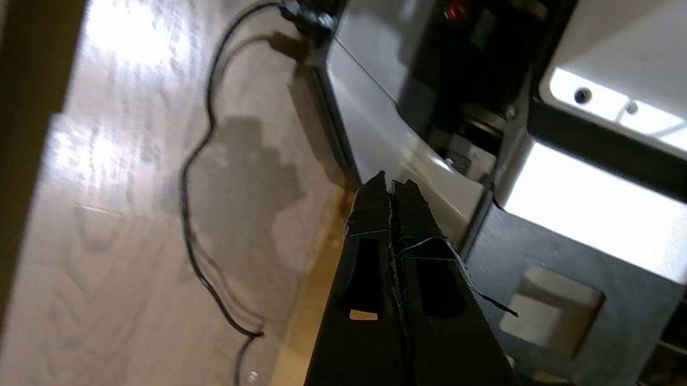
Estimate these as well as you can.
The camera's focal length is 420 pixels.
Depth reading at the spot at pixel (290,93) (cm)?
66 centimetres

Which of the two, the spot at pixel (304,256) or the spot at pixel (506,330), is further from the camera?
The spot at pixel (304,256)

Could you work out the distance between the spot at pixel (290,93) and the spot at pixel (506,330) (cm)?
49 centimetres

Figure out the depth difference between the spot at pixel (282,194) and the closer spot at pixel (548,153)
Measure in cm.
40 centimetres

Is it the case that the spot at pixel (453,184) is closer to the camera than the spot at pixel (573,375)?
Nope

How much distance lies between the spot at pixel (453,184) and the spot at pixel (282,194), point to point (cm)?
29 centimetres

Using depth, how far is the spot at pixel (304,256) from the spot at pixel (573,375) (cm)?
49 centimetres

